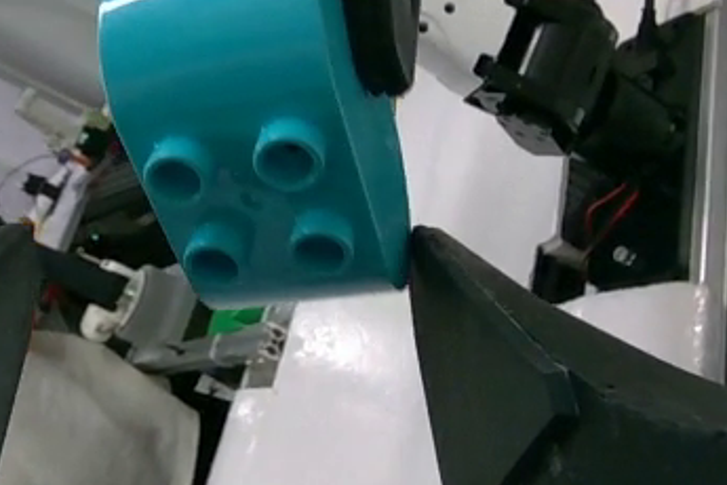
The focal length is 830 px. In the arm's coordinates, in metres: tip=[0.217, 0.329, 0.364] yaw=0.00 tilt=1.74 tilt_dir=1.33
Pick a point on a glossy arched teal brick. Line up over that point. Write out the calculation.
Glossy arched teal brick: pixel (264, 152)
Where the gripper would land: below the picture
Gap right in the picture ~ 0.034 m
Gap up in the picture ~ -0.025 m, ignoring height (the point only appears above the landing spot because of the viewpoint)
Picture right, in the arm's axes = (cos(yaw), sin(yaw)) = (cos(0.00), sin(0.00)) = (1.000, 0.000)
Picture up, in the arm's axes = (-sin(yaw), cos(yaw)) = (0.000, 1.000)
Move = gap right * picture right + gap up * picture up = 0.034 * (1.000, 0.000) + (-0.025) * (0.000, 1.000) = (0.034, -0.025) m
Goal = tip + move = (0.217, 0.329) + (0.034, -0.025) = (0.251, 0.304) m
Length of the move = sqrt(0.034**2 + (-0.025)**2) = 0.042 m
Already lined up (within 0.02 m)? 0.042 >= 0.02, so no
